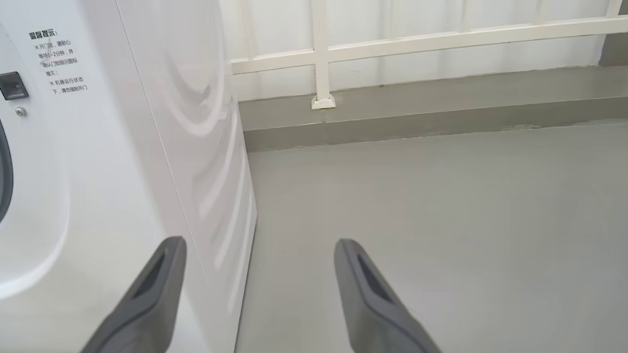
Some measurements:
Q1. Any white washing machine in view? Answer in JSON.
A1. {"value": true}

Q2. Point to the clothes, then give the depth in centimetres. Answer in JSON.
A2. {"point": null, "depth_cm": null}

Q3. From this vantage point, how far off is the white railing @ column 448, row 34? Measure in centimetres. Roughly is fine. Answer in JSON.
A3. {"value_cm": 107}

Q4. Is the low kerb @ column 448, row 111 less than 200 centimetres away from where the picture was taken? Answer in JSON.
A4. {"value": true}

